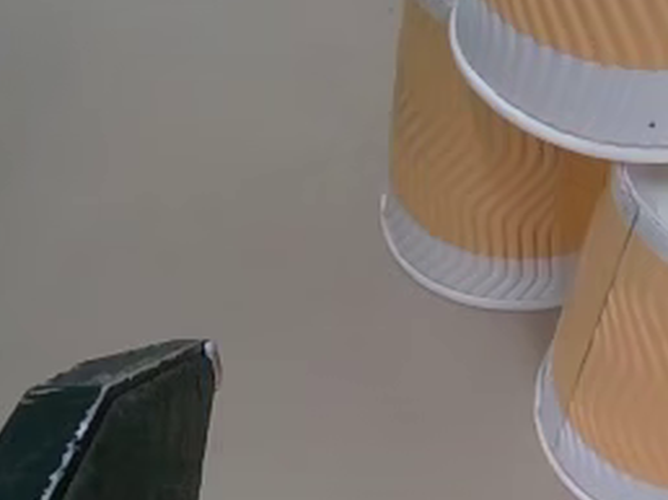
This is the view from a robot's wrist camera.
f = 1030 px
**Question:** Would you say the spot at (50, 335) is behind the spot at (125, 374), depth-wise, from the camera's view? Write 1 for yes and 0 for no.
**Answer:** 1

**Question:** Would you say the spot at (545, 457) is behind the spot at (656, 314), depth-wise, from the camera's view? Write 1 for yes and 0 for no.
**Answer:** 1

**Question:** Would you say the spot at (433, 11) is behind the spot at (379, 255), depth-wise, from the camera's view? Write 1 for yes and 0 for no.
**Answer:** 0

**Question:** what's the real distance the spot at (211, 389) to the spot at (50, 335)
**Answer:** approximately 0.186 metres

**Question:** How far away from the viewer does the spot at (211, 389) sit?
**Answer:** approximately 0.102 metres

**Question:** Find the distance between the spot at (379, 255) and the spot at (656, 314).
**Answer:** approximately 0.116 metres

